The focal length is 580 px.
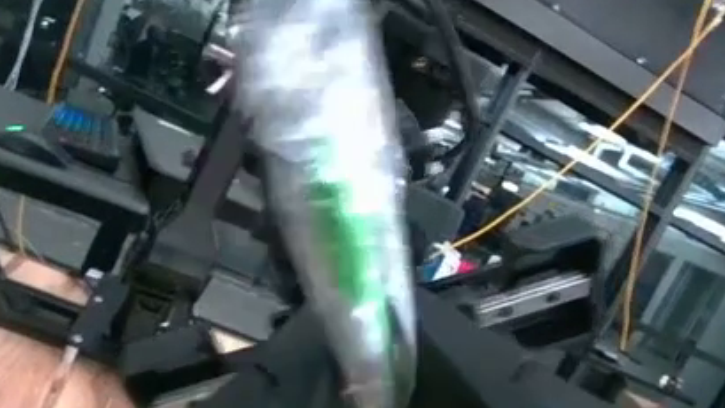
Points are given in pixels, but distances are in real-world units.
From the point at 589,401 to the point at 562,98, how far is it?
12.949 ft

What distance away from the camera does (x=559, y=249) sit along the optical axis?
0.216 meters

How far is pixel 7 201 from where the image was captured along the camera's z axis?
2.919ft

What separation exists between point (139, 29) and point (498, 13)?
2117 mm

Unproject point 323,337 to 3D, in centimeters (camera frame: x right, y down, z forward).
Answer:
(-0.6, 1.9, 8.2)

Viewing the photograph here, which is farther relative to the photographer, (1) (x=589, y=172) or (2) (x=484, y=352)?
(1) (x=589, y=172)

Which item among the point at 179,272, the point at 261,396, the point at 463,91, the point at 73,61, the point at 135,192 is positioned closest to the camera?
the point at 261,396

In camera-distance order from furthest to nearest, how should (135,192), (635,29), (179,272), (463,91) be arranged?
(635,29) > (135,192) > (179,272) > (463,91)

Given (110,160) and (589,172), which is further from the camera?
(589,172)

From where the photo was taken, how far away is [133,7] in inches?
127.66

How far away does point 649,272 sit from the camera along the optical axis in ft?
13.595

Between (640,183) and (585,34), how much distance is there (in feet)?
3.629

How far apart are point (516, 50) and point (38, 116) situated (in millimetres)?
3017

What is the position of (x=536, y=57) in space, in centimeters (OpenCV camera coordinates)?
(106.0, -89.8, 361.0)

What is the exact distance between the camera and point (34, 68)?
3.175 meters

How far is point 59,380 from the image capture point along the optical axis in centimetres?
51.9

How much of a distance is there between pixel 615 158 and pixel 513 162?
27.98 inches

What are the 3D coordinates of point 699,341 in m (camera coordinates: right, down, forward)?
(2.449, 1.005, 4.330)

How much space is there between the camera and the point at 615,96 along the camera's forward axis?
374.3cm

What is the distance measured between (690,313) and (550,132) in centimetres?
175.7

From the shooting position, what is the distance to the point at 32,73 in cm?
317.7

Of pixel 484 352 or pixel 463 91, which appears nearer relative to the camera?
pixel 484 352

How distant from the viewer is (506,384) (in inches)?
2.72
